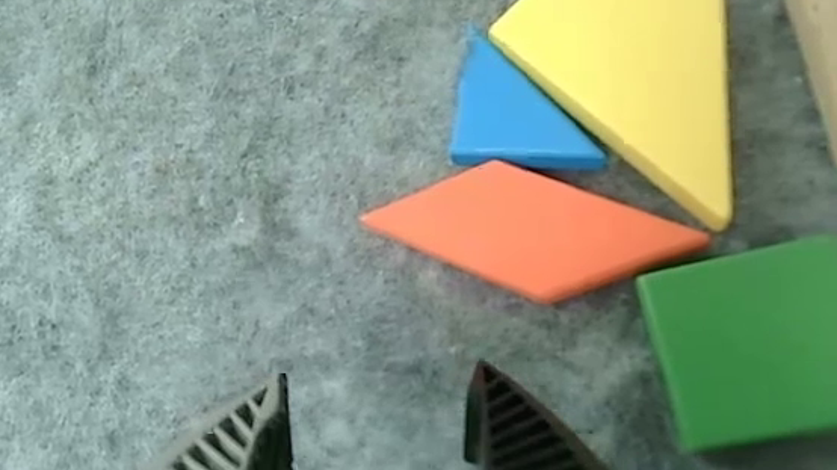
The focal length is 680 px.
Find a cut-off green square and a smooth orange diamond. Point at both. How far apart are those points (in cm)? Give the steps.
Cut-off green square: pixel (751, 334), depth ≈ 11.8 cm
Smooth orange diamond: pixel (532, 228), depth ≈ 13.7 cm
Offset across the image ≈ 3.7 cm
Depth offset = 13.7 - 11.8 = 1.9 cm
Distance = √(offset across the image² + depth offset²) = √(3.7² + 1.9²) = 4.2 cm
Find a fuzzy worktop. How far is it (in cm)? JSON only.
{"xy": [101, 153], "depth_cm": 19.1}
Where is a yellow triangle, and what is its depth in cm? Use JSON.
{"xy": [638, 55], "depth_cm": 13.7}
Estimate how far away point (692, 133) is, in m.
0.132
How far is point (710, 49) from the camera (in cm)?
13.4
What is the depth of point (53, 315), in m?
0.186
